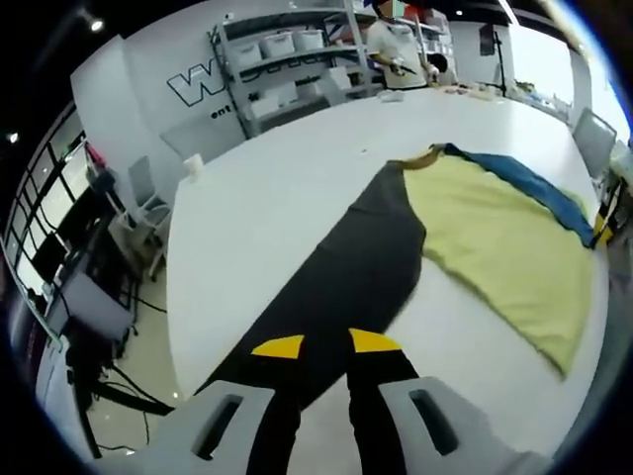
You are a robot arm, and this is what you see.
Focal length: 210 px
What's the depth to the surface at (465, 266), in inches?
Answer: About 7.3 in
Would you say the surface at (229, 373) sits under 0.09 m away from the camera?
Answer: No
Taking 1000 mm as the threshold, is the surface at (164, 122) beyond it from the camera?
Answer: Yes
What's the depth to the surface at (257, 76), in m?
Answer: About 1.887 m
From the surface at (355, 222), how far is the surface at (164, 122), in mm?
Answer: About 2487 mm
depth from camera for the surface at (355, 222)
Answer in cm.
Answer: About 28.0 cm
